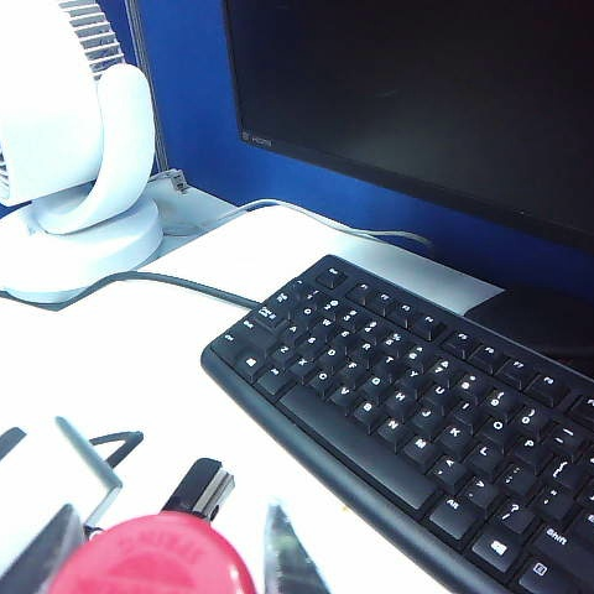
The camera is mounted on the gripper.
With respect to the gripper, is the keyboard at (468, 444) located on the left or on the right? The answer is right.
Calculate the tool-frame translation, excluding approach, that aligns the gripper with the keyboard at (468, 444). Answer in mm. Move the gripper 145mm right and 160mm down.
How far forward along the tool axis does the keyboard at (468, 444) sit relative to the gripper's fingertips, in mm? Roughly 171mm.
